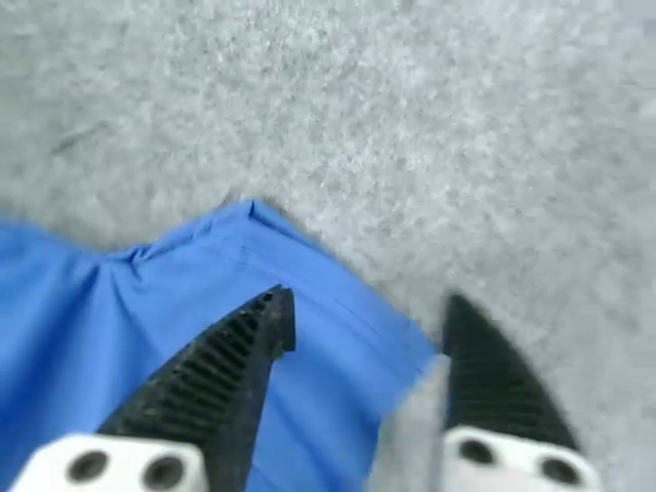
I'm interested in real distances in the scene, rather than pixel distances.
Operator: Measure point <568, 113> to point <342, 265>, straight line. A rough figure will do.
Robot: About 10 cm.
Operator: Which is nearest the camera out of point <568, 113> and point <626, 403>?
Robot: Point <568, 113>.
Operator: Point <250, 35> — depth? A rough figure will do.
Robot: About 16 cm.
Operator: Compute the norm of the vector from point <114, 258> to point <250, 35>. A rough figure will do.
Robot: About 9 cm.
